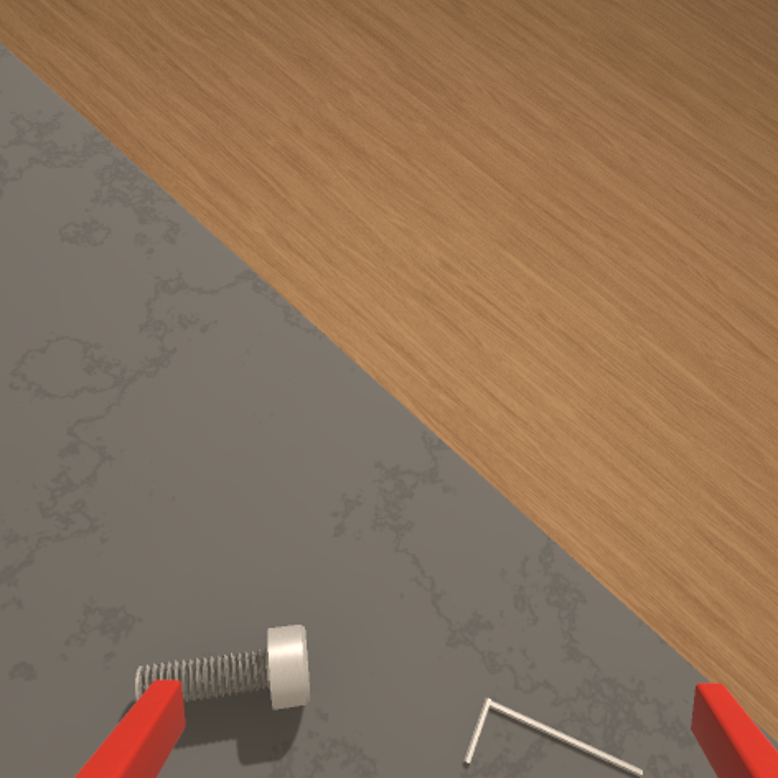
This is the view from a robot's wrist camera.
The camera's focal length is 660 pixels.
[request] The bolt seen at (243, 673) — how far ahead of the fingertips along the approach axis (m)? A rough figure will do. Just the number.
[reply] 0.10
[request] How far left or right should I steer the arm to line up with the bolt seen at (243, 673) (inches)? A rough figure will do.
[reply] left: 3
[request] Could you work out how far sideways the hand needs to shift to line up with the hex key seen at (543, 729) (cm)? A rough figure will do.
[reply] right: 4
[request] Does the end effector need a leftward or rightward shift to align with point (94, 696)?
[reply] left
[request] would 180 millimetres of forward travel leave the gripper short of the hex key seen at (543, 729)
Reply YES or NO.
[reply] NO
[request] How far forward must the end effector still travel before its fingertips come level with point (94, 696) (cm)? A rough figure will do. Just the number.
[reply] 11
